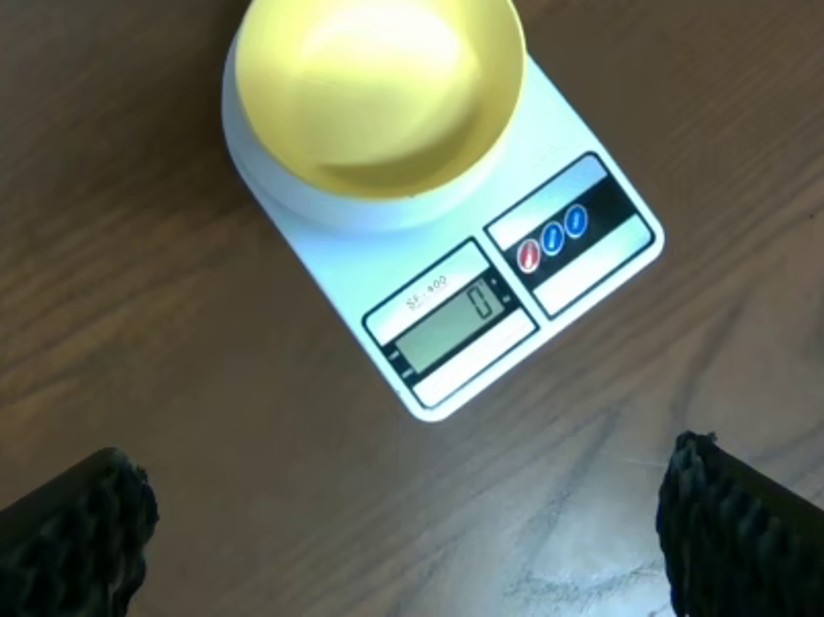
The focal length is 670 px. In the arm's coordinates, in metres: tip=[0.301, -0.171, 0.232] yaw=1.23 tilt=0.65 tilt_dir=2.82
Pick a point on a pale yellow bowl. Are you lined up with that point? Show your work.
Pale yellow bowl: pixel (383, 56)
Where the gripper would land if lowered vertically: (413, 414)
Error right in the image ≈ -0.014 m
Error up in the image ≈ 0.166 m
Image right, in the arm's axes = (cos(yaw), sin(yaw)) = (cos(1.23), sin(1.23)) = (0.334, 0.942)
Image up, in the arm's axes = (-sin(yaw), cos(yaw)) = (-0.942, 0.334)
Move = error right · image right + error up · image up = -0.014 · (0.334, 0.942) + 0.166 · (-0.942, 0.334) = (-0.161, 0.042) m
Goal = tip + move = (0.301, -0.171) + (-0.161, 0.042) = (0.140, -0.129) m
Distance to move = √((-0.161)² + 0.042²) = 0.166 m
Lined up (within 0.02 m)? 0.166 ≥ 0.02, so no
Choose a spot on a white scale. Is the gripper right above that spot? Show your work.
White scale: pixel (596, 276)
Where the gripper would land if lowered vertically: (413, 414)
Error right in the image ≈ 0.088 m
Error up in the image ≈ 0.065 m
Image right, in the arm's axes = (cos(yaw), sin(yaw)) = (cos(1.23), sin(1.23)) = (0.334, 0.942)
Image up, in the arm's axes = (-sin(yaw), cos(yaw)) = (-0.942, 0.334)
Move = error right · image right + error up · image up = 0.088 · (0.334, 0.942) + 0.065 · (-0.942, 0.334) = (-0.032, 0.105) m
Goal = tip + move = (0.301, -0.171) + (-0.032, 0.105) = (0.269, -0.066) m
Distance to move = √((-0.032)² + 0.105²) = 0.110 m
Lined up (within 0.02 m)? 0.110 ≥ 0.02, so no
